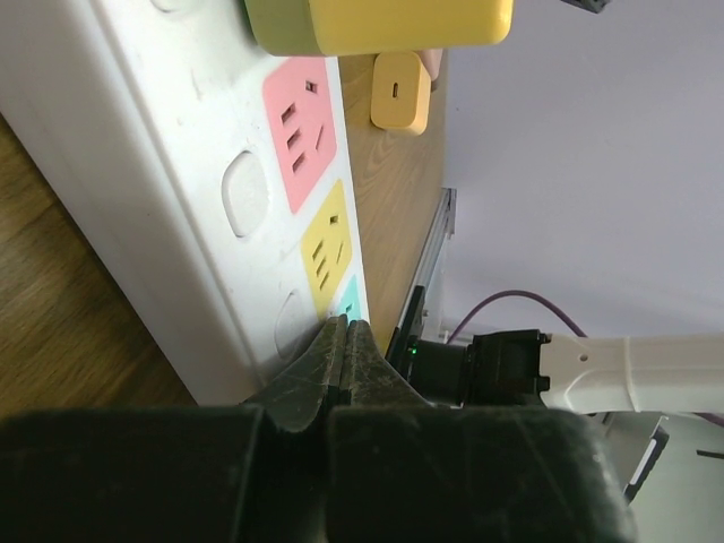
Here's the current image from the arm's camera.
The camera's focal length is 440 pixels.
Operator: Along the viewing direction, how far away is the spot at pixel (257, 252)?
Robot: It's roughly 9.2 centimetres from the lens.
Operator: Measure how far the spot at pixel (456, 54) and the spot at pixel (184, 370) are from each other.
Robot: It comes to 54.1 centimetres.
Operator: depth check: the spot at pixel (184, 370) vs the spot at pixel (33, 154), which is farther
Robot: The spot at pixel (184, 370), it's more distant.
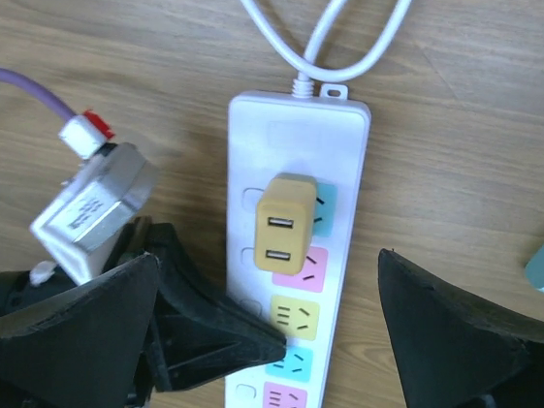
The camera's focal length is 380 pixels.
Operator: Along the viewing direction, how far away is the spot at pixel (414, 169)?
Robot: It's roughly 23.5 centimetres from the lens.
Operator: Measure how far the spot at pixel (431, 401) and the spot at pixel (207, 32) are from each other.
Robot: It comes to 21.8 centimetres.
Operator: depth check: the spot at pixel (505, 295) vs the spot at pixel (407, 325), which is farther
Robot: The spot at pixel (505, 295), it's more distant.
